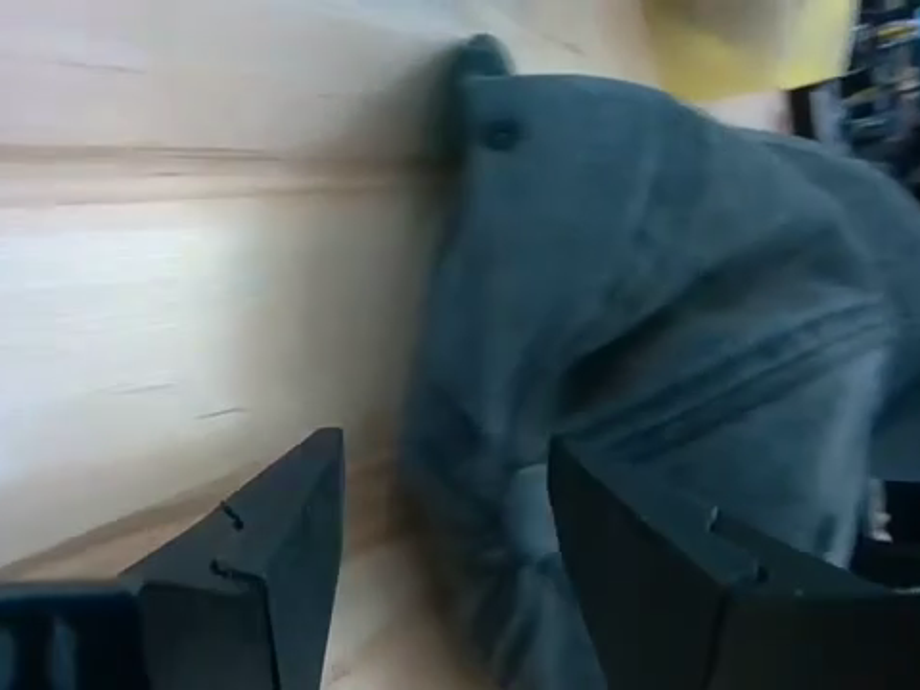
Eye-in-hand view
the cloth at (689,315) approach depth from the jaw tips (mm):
42
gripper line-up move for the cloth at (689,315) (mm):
57 right, then 14 up
